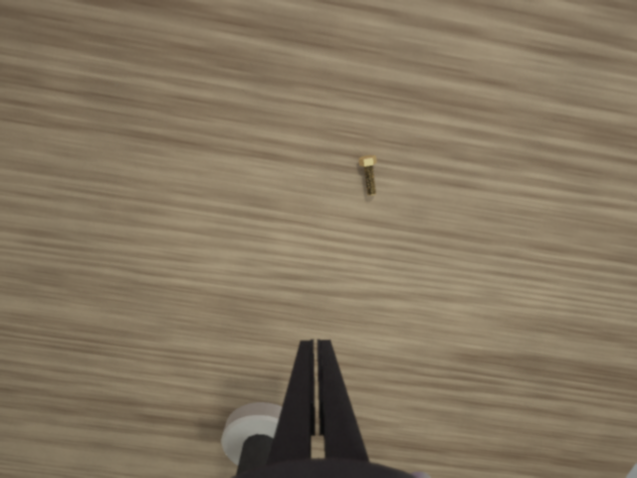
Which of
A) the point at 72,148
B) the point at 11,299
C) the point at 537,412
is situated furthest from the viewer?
the point at 537,412

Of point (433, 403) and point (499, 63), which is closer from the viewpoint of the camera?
point (499, 63)

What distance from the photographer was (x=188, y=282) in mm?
335

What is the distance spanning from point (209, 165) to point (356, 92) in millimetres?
135

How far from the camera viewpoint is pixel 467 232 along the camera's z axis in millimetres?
312

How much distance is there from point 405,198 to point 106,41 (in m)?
0.263

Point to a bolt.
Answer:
[368,172]

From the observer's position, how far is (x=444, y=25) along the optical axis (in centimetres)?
25.3

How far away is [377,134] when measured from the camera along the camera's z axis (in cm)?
28.2

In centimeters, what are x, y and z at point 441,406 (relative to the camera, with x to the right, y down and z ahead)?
(13.8, 18.8, 38.9)

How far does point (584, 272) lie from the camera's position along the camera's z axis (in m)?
0.325

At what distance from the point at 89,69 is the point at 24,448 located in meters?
0.455

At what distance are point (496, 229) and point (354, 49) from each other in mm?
194

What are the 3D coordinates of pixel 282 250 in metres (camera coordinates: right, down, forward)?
(-0.034, 0.011, 0.321)

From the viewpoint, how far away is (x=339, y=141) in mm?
285

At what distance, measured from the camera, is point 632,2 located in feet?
0.808

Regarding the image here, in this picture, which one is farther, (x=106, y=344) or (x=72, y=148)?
(x=106, y=344)

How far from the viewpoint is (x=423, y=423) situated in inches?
15.71
